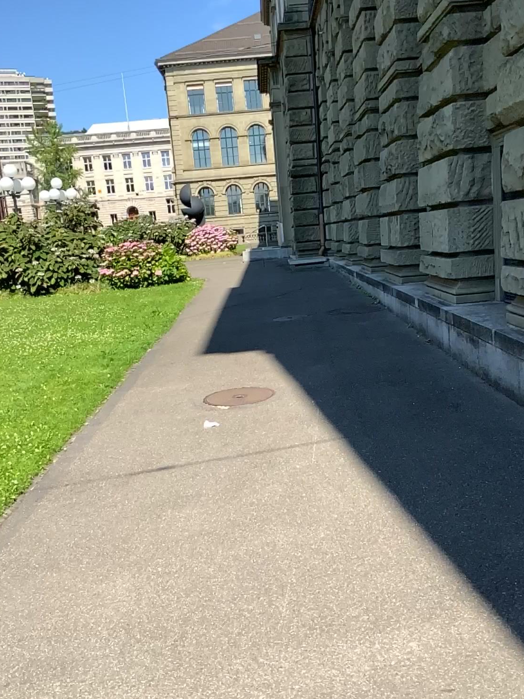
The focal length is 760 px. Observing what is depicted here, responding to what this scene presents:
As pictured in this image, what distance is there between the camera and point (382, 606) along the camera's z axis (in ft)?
9.91

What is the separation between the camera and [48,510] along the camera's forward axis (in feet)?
14.7

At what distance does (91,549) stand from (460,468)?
2.14 m

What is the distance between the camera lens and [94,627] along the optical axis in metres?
3.10

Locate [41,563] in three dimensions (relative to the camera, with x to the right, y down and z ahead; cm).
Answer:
(-110, 107, 376)

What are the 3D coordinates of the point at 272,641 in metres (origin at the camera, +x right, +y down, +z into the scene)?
(0.04, 1.12, 2.86)

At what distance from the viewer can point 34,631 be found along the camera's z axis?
3111 mm

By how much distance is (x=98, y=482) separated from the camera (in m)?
4.95

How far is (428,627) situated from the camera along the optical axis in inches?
111

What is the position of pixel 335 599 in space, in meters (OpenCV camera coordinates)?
(0.31, 1.04, 3.12)

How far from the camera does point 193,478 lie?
4.82 metres

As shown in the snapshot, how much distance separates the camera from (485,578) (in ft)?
10.2

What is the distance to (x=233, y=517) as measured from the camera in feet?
13.6
